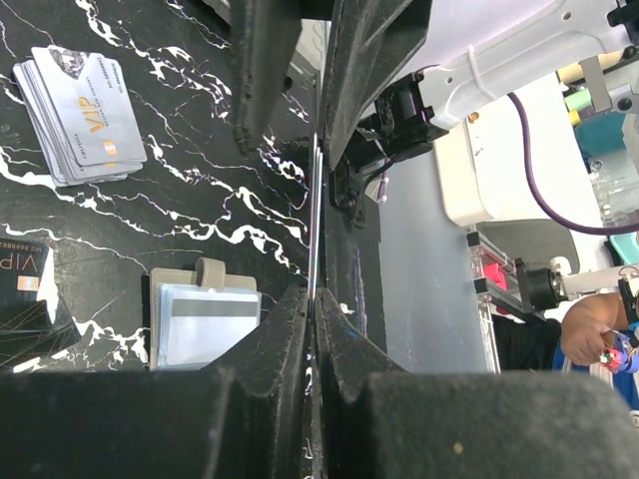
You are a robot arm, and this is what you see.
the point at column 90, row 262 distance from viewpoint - 29 cm
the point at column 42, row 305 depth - 25 cm
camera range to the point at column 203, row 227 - 38 cm
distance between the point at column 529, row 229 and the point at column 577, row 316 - 126 cm
